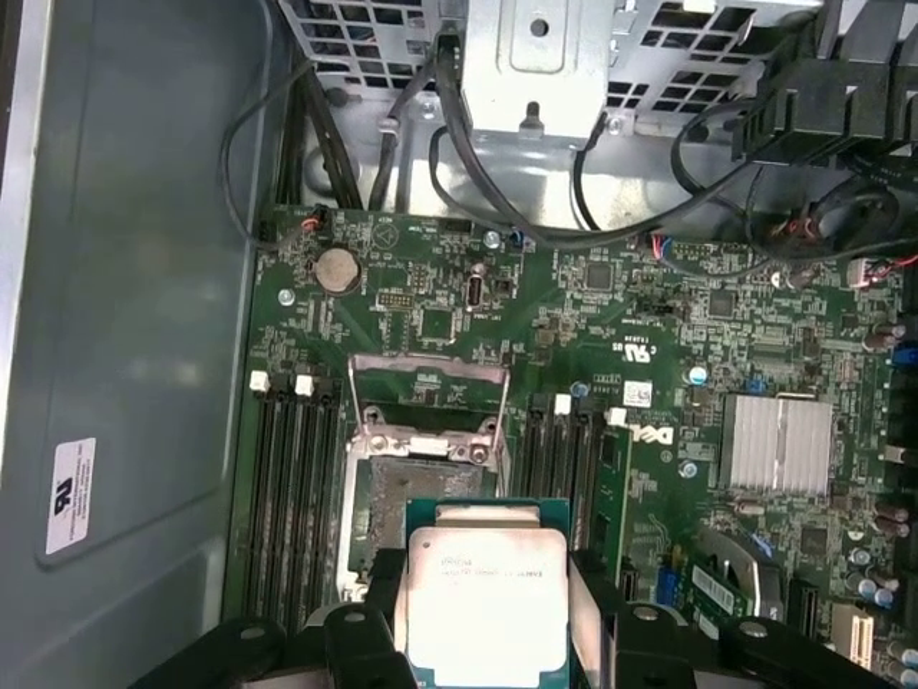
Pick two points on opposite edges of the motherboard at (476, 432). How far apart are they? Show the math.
Physical size ≈ 30.1 cm
Endpoints: (242, 412), (885, 468)
Size in pixels = sqrt((885 - 242)^2 + (468 - 412)^2) = 645 px
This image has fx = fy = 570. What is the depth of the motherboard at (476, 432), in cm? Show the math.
Depth = focal length * physical size / size in pixels = 570 * 30.1 / 645 = 26.6 cm
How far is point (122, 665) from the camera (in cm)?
19.6
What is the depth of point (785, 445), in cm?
25.2
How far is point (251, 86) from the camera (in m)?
0.25
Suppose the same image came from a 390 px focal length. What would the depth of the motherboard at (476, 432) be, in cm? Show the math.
Depth = focal length * physical size / size in pixels = 390 * 30.1 / 645 = 18.2 cm
